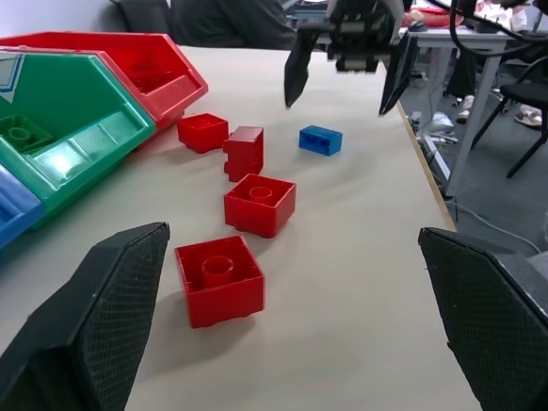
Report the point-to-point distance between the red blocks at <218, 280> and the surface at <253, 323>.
2.4 centimetres.

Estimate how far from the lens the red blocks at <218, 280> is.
14.6 centimetres.

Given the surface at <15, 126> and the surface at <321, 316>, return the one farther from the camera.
The surface at <15, 126>.

